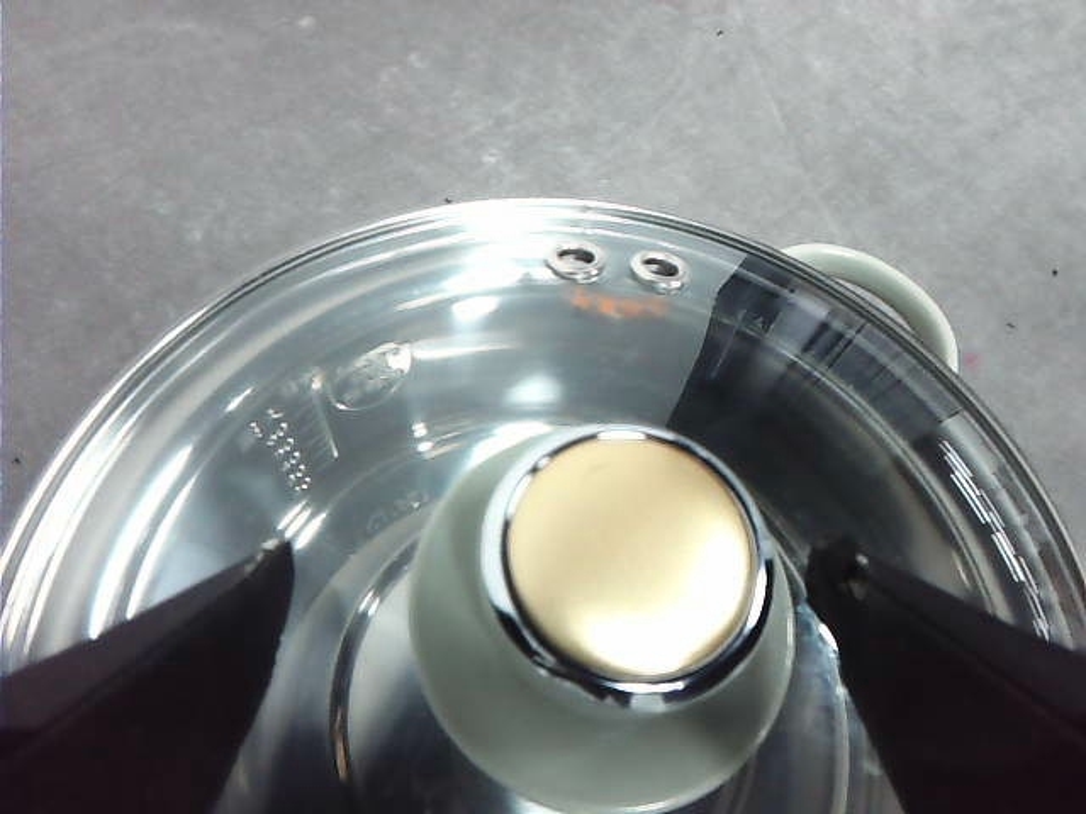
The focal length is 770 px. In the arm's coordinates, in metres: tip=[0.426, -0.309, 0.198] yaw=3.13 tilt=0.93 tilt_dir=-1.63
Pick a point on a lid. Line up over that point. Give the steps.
Lid: at (425, 390)
Spot straight below the gripper: (554, 563)
Offset right in the picture ≈ -0.034 m
Offset up in the picture ≈ 0.079 m
Picture right, in the arm's axes = (cos(yaw), sin(yaw)) = (cos(3.13), sin(3.13)) = (-1.000, 0.012)
Picture up, in the arm's axes = (-sin(yaw), cos(yaw)) = (-0.012, -1.000)
Move = offset right × picture right + offset up × picture up = -0.034 × (-1.000, 0.012) + 0.079 × (-0.012, -1.000) = (0.033, -0.079) m
Target = tip + move = (0.426, -0.309) + (0.033, -0.079) = (0.459, -0.388) m
Distance to move = √(0.033² + (-0.079)²) = 0.086 m
Lined up to begin with (within 0.02 m)? 0.086 ≥ 0.02, so no
